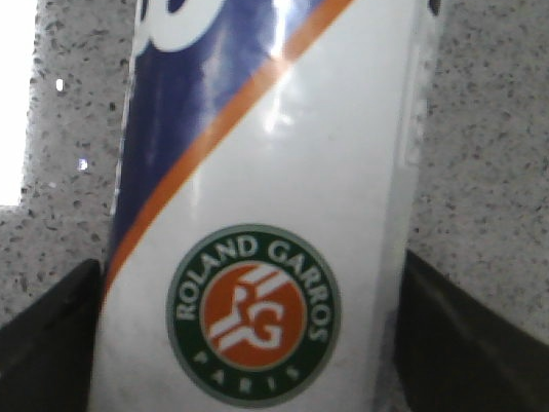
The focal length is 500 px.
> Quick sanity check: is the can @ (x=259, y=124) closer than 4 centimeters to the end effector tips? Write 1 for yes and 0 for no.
0
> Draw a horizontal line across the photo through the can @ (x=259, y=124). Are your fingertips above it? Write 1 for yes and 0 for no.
0
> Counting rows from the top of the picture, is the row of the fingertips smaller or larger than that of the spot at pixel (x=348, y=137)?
larger
